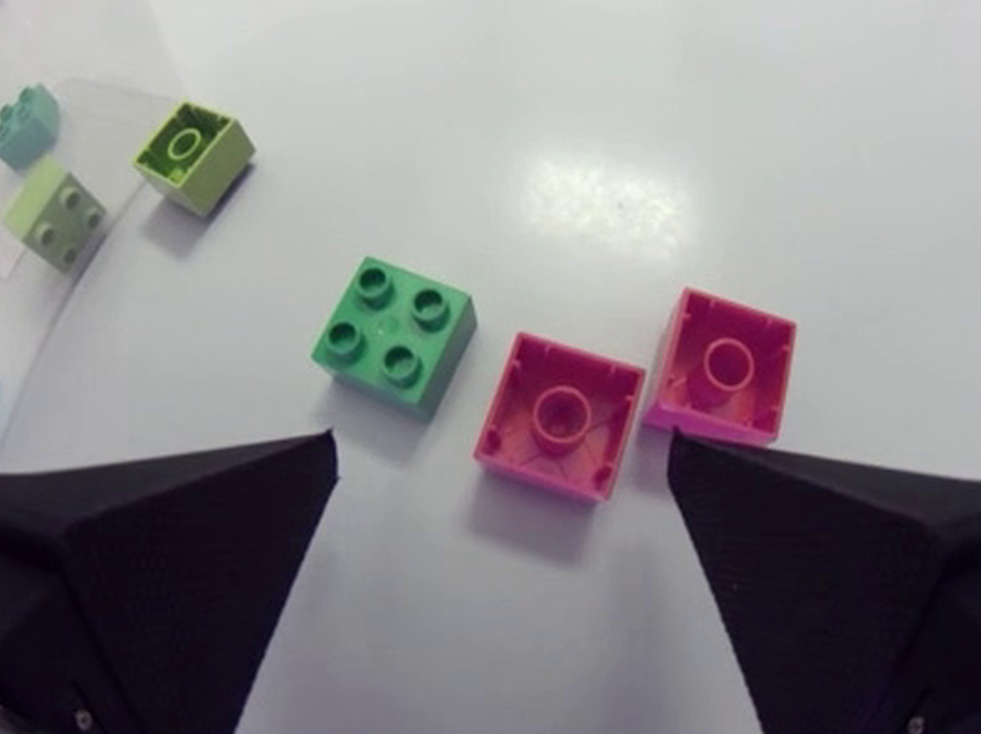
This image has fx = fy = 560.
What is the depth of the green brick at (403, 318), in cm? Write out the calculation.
Real size: about 3.2 cm
Edges: (369, 392), (423, 277)
Apparent size = sqrt((423 - 369)^2 + (392 - 277)^2) = 127 px
Depth = focal length * real size / apparent size = 560 * 3.2 / 127 = 14.1 cm
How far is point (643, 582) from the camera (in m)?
0.127
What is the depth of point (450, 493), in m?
0.139
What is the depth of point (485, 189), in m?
0.175
